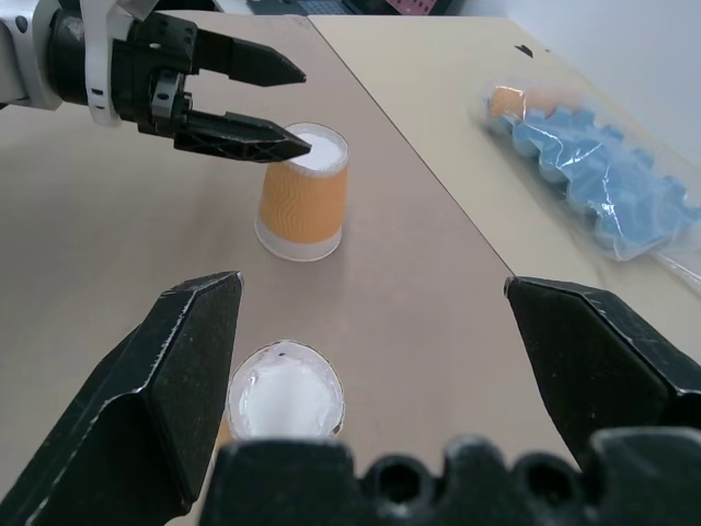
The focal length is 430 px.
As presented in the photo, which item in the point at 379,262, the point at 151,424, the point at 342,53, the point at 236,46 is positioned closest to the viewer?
the point at 151,424

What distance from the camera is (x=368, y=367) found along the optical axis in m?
0.288

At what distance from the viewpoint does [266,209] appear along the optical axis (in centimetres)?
30.9

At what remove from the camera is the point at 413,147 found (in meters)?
0.463

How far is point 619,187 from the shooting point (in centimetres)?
41.5

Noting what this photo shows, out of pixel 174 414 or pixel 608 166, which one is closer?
pixel 174 414

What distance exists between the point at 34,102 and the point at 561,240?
42.4cm

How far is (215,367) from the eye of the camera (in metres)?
0.080

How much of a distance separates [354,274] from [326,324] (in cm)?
5.2

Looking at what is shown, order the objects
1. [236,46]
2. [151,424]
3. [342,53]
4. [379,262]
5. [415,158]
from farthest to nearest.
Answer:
1. [342,53]
2. [415,158]
3. [379,262]
4. [236,46]
5. [151,424]

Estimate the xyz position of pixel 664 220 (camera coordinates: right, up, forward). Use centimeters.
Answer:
(30.6, 3.7, 41.4)

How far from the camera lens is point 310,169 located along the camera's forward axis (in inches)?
10.66

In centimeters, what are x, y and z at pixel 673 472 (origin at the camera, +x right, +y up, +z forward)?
(3.6, -2.4, 4.8)

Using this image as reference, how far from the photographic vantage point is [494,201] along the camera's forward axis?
0.436 meters

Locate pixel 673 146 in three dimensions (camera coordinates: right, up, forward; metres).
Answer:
(0.450, 0.155, 0.593)

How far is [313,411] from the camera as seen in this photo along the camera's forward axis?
0.184 meters

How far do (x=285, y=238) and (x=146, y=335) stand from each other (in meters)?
0.253

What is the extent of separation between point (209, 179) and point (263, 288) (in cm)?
11.3

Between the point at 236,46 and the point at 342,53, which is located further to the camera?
the point at 342,53

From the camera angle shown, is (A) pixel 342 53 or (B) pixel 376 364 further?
(A) pixel 342 53

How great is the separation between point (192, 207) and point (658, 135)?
63.5 cm

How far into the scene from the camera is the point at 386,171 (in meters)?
0.426

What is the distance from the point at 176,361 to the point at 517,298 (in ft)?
0.235
